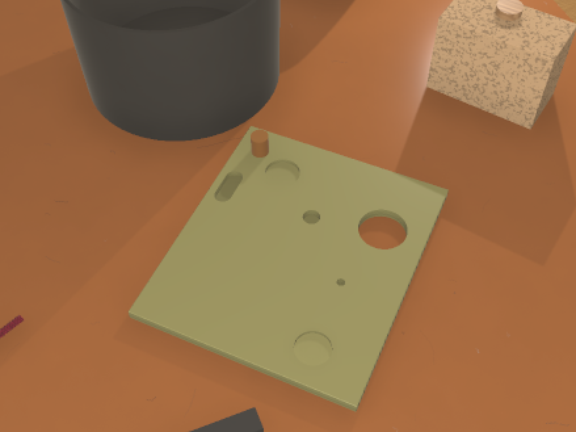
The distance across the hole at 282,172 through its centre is 1 in.
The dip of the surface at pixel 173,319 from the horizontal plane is 0°.
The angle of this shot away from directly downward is 37°.
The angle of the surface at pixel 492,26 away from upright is 90°.
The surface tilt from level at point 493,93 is 90°.
